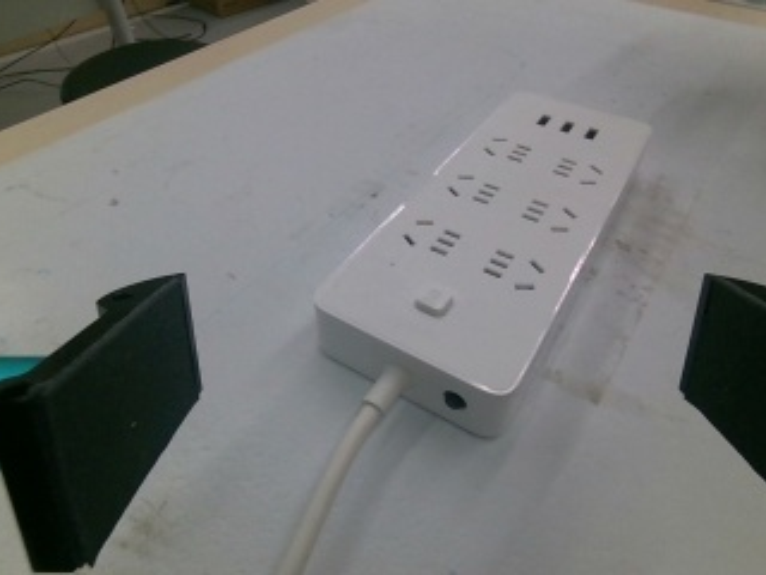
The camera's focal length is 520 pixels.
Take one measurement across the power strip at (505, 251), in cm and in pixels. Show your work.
Real size ≈ 8.3 cm
Opposite edges: (411, 201), (572, 286)
Size in pixels = √((572 − 411)² + (286 − 201)²) = 182 px
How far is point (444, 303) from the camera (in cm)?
20.0
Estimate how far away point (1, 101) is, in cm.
172.0
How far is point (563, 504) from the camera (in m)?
0.18
